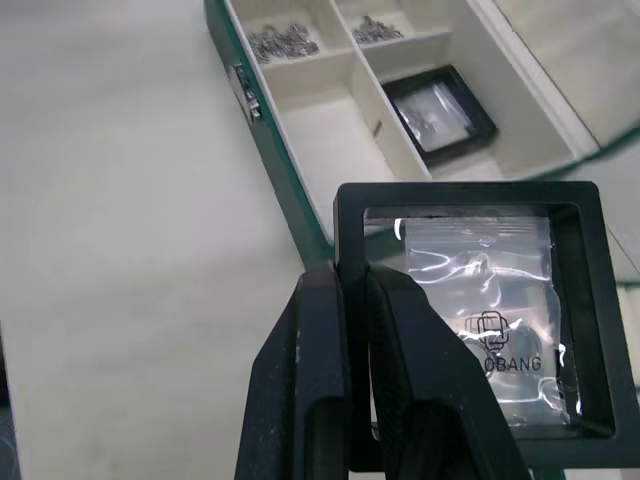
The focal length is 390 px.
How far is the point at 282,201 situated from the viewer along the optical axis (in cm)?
23.8

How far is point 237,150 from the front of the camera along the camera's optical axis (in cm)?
25.9

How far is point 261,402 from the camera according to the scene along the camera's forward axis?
2.38 inches

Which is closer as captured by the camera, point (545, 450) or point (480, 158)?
point (545, 450)

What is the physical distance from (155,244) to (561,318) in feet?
0.68

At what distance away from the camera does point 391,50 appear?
10.71 inches

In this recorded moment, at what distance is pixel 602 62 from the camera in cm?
21.8

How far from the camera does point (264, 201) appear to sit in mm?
248

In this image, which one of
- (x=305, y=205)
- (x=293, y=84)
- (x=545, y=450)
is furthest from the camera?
(x=293, y=84)

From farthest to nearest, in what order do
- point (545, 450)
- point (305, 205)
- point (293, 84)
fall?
point (293, 84)
point (305, 205)
point (545, 450)

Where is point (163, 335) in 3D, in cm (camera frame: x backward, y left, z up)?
(-21.5, 8.7, -5.4)

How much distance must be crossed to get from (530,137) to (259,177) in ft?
0.57

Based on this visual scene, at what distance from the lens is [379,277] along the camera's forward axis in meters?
0.09

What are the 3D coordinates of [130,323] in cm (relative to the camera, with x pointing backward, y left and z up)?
(-21.6, 10.5, -4.8)

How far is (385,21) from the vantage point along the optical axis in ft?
1.03

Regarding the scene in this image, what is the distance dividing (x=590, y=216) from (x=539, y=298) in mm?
26

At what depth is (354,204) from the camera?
103 mm

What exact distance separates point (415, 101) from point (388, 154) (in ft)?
0.15

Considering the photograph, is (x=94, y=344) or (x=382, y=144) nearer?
(x=94, y=344)

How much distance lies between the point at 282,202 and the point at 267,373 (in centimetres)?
18.1

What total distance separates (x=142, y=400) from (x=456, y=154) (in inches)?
9.34

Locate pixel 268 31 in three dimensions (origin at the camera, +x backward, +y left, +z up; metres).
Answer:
(-0.297, 0.039, 0.157)

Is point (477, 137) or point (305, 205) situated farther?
point (477, 137)
